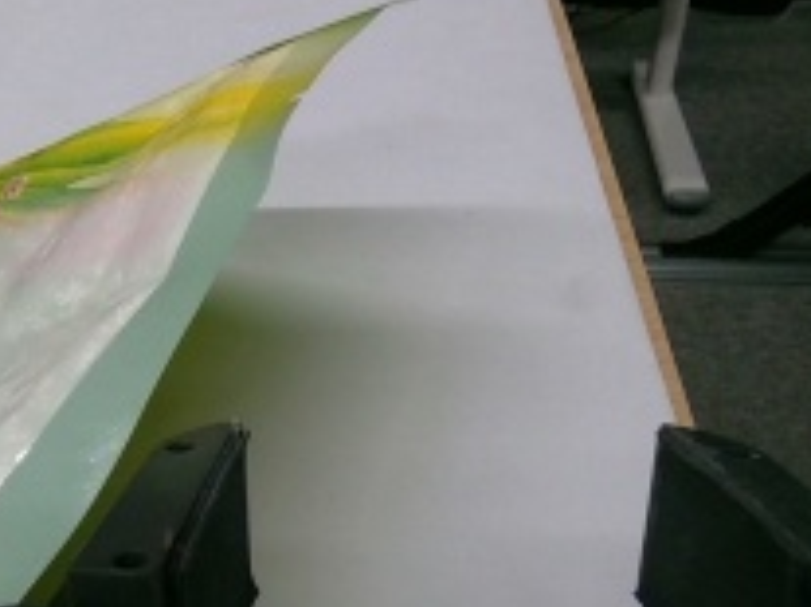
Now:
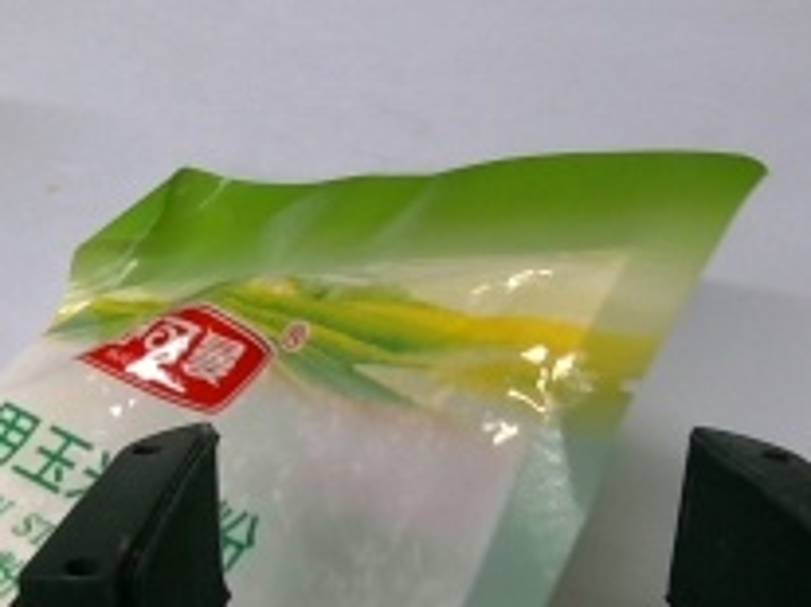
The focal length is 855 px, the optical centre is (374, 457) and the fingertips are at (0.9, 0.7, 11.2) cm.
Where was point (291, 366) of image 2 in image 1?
[11, 209]
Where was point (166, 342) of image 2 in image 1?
out of view
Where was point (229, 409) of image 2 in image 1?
out of view
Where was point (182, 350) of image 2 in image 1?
out of view
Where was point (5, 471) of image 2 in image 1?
out of view
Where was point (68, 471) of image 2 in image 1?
out of view
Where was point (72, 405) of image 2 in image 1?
out of view
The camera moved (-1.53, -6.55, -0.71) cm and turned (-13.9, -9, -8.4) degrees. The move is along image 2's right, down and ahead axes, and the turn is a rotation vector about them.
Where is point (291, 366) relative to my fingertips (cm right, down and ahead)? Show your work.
In image 1: (11, 209)
Lens distortion: small
Corrected for the turn = (11, 209) rotated by (13.9, 9, 8.4) degrees = (187, -63)
Shift in y = -63 − 366 = -429 px
Pixels from centre = -63 − 457 = -520 px
Depth = (focal length × move down − pixels from centre × move ahead) ÷ shift = (855 × (-6.55) − (-520) × (-0.71)) ÷ (-429) = (-5600.25 − 369.2) ÷ (-429) = -5969.45 ÷ (-429) = 13.9 cm
Right of the camera = (x − centre x) × depth ÷ focal length = (291 − 374) × 13.9 ÷ 855 = -1.3 cm
Down from the camera = (y − centre y) × depth ÷ focal length = (366 − 457) × 13.9 ÷ 855 = -1.5 cm
From the fingertips = (right, down, depth) − fingertips = (-1.3, -1.5, 13.9) − (0.9, 0.7, 11.2) = (-2.2, -2.2, 2.7) cm
Is that point where the fingertips would close? no
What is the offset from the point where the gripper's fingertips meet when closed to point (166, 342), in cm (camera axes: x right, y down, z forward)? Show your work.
In image 1: out of view, so can't triangulate
Depth ≈ 14.9 cm
Right of the camera = (x − centre x) × depth ÷ focal length = (166 − 374) × 14.9 ÷ 855 = -3.6 cm
Down from the camera = (y − centre y) × depth ÷ focal length = (342 − 457) × 14.9 ÷ 855 = -2.0 cm
From the fingertips = (right, down, depth) − fingertips = (-3.6, -2.0, 14.9) − (0.9, 0.7, 11.2) = (-4.5, -2.7, 3.7) cm
Is that point where the fingertips would close? no
